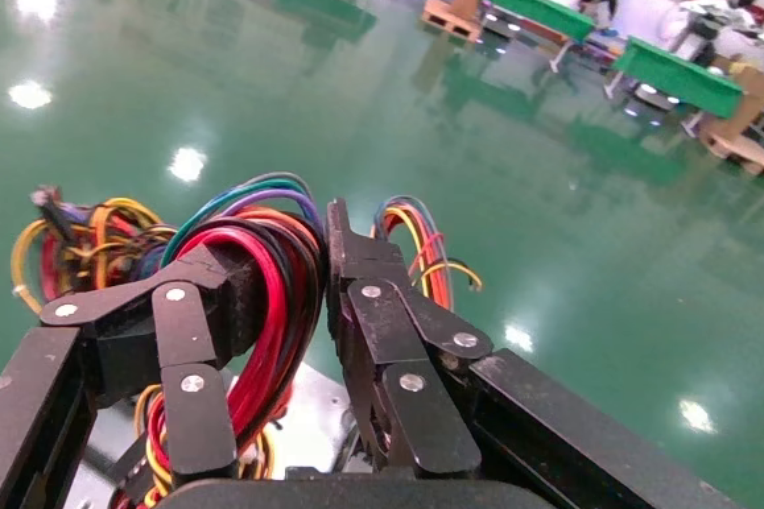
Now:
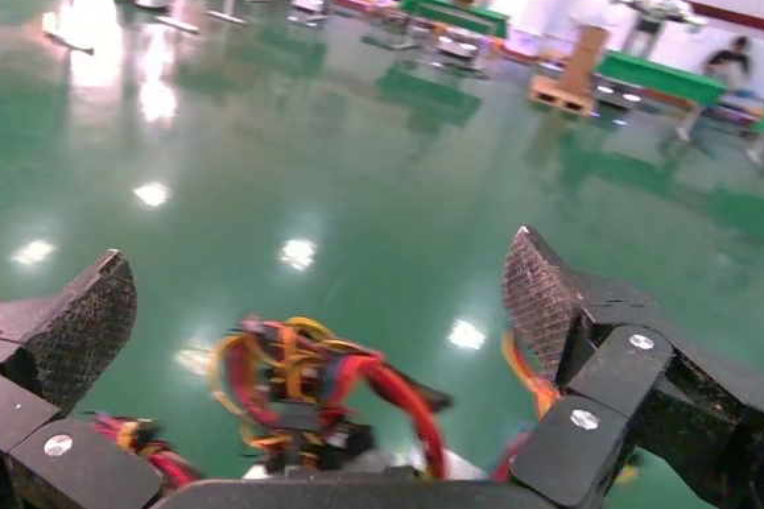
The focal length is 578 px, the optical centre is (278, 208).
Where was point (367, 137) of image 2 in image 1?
[260, 46]
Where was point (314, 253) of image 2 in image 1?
[203, 164]
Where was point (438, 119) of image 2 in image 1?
[333, 34]
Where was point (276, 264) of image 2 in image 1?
[162, 174]
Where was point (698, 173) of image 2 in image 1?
[562, 104]
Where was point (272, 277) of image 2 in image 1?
[157, 187]
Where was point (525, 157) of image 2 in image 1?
[413, 78]
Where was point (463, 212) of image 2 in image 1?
[351, 129]
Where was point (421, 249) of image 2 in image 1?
[307, 163]
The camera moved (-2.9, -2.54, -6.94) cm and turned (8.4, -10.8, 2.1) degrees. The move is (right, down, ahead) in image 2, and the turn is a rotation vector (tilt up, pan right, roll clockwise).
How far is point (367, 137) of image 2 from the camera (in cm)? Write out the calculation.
In image 1: (260, 46)
Lens distortion: small
With the camera's turn undone = (260, 46) rotated by (-8.4, 10.8, -2.1) degrees = (364, 132)
Disparity in y = 132 - 137 = -5 px, too small to triangulate
Depth by eye ≈ 351.7 cm
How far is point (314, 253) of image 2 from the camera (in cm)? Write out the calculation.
In image 1: (203, 164)
Lens distortion: small
With the camera's turn undone = (203, 164) rotated by (-8.4, 10.8, -2.1) degrees = (313, 250)
Disparity in y = 250 - 253 = -3 px, too small to triangulate
Depth by eye ≈ 236.5 cm
